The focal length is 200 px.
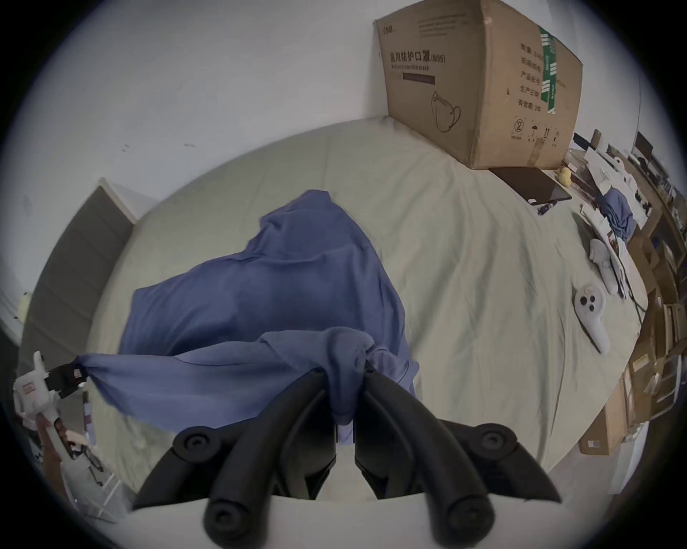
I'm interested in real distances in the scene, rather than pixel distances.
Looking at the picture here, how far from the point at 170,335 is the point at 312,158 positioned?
22.49 inches

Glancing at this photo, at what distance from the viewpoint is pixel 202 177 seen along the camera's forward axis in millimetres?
717

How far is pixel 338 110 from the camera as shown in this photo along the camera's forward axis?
2.337ft

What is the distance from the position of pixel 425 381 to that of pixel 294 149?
0.750 m

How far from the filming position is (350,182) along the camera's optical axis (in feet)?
1.393

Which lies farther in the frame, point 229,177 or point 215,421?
point 229,177

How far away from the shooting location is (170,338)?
0.855 feet

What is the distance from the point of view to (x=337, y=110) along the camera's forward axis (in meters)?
0.712

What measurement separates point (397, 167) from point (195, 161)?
91.3 centimetres

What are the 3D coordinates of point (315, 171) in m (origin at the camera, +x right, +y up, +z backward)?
(-0.073, 0.271, -0.483)

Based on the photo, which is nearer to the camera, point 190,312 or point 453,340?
point 453,340

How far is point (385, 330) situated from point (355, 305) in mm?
49

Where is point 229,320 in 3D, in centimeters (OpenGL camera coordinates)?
(-16.7, -6.7, -26.6)

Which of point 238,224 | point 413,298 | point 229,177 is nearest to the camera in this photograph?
point 413,298

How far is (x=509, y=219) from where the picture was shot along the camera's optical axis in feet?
0.986

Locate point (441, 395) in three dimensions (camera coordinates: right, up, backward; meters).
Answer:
(0.109, -0.134, -0.184)

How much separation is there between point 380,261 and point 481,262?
6.30 inches

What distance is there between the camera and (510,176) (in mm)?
383

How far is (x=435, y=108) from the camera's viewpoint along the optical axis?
0.435 metres

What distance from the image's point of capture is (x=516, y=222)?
296 mm

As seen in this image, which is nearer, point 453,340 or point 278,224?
point 453,340

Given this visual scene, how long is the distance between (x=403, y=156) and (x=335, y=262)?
38.8cm

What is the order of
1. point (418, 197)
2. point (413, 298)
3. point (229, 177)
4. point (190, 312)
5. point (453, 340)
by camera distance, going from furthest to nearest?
point (229, 177), point (418, 197), point (190, 312), point (413, 298), point (453, 340)
